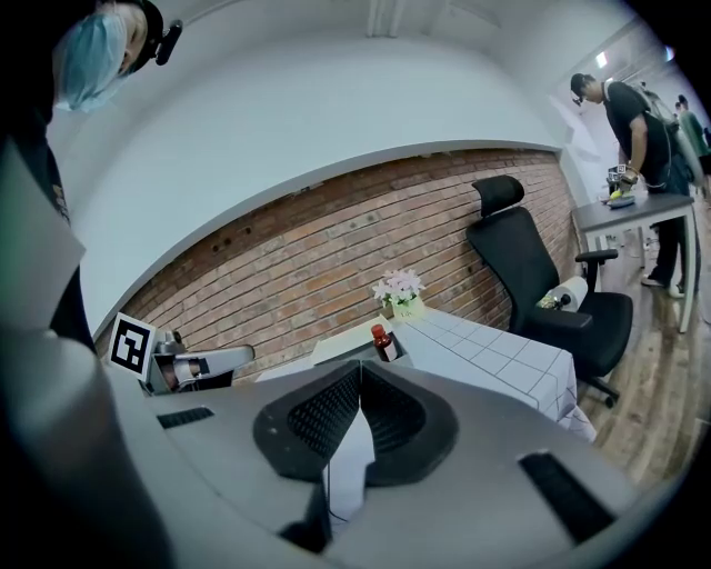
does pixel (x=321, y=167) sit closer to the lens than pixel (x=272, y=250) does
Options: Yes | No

Yes

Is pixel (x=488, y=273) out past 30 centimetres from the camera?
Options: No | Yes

Yes

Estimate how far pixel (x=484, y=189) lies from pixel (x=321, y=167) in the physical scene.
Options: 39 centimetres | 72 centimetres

72 centimetres

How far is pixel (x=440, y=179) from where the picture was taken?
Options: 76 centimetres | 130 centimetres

76 centimetres

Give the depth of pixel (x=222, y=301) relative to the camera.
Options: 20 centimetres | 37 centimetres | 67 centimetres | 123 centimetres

67 centimetres

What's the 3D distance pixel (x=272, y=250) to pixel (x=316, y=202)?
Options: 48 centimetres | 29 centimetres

29 centimetres

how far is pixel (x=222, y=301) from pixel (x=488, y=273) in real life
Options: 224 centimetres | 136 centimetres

136 centimetres

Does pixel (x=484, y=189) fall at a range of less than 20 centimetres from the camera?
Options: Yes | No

No

